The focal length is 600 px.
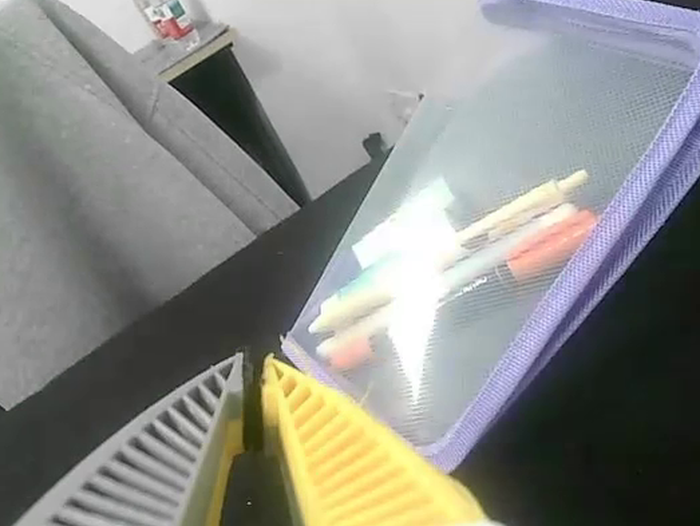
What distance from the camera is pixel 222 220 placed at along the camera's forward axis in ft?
2.219

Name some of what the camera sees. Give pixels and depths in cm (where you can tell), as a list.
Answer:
- grey upholstered seat (18, 177): 60.0 cm
- pouch (528, 220)
- pens (461, 273)

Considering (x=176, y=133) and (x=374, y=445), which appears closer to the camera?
(x=374, y=445)

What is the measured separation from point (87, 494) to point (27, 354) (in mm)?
647

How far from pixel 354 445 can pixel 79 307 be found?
2.025 feet

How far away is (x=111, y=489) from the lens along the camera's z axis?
87mm

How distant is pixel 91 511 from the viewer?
83 millimetres

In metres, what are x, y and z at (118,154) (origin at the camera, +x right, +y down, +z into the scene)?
(-0.242, -0.113, 0.626)

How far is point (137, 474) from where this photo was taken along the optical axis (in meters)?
0.091

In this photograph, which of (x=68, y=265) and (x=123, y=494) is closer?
(x=123, y=494)

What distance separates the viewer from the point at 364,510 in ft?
0.293

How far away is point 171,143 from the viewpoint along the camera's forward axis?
0.648m

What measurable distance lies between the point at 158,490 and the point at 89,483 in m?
0.010

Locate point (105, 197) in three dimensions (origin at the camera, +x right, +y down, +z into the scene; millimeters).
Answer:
(-258, -69, 629)

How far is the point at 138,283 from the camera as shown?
665mm

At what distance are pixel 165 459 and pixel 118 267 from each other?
601mm

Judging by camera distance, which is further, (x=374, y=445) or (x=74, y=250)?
(x=74, y=250)

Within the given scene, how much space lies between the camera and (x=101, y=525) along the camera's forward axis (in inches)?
3.17
